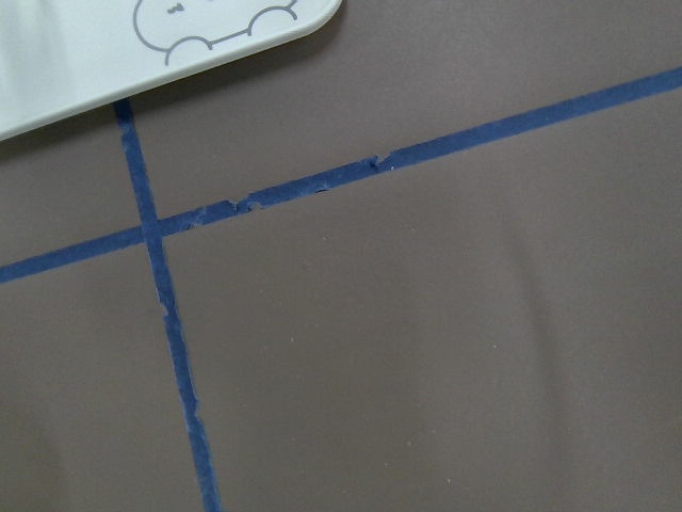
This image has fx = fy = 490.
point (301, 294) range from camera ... 26 centimetres
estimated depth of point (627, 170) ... 25 centimetres
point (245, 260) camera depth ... 27 centimetres
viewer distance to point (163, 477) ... 27 centimetres
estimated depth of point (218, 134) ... 28 centimetres
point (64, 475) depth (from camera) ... 28 centimetres
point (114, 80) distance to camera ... 28 centimetres
